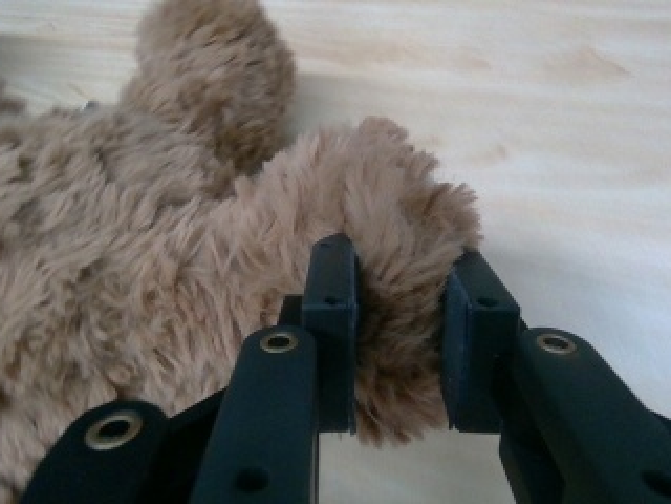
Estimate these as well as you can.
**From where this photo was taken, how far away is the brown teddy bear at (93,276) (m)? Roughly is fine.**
0.15 metres

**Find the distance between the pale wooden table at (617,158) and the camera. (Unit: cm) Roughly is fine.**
20 centimetres

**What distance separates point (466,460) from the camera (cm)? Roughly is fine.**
16 centimetres

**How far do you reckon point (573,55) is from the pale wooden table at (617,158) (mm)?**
72 millimetres

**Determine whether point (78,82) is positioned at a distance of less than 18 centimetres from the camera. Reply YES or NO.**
NO

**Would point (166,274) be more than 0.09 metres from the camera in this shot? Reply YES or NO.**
YES

